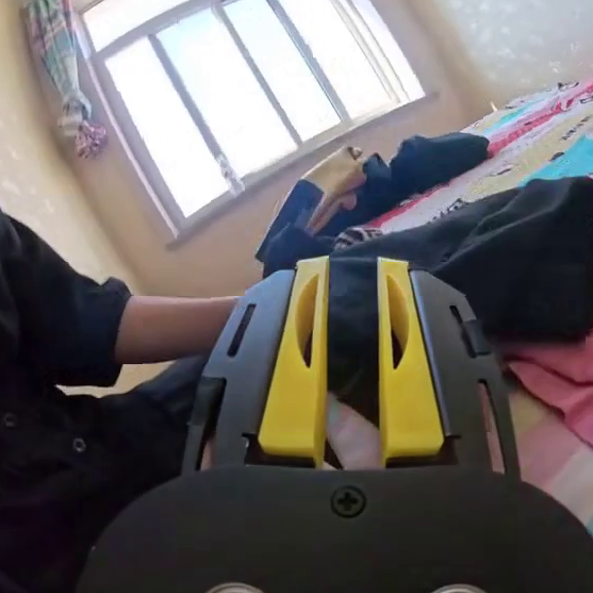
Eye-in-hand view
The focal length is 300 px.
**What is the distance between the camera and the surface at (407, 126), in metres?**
1.539m from the camera.

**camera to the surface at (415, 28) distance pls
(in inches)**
Estimated at 53.4in.

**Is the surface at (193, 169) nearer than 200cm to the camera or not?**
yes

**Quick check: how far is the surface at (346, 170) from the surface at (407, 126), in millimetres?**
My estimate is 1289mm.

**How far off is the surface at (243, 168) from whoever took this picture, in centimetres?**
Close to 166.2cm.

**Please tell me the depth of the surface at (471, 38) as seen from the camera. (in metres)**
1.149m or so.

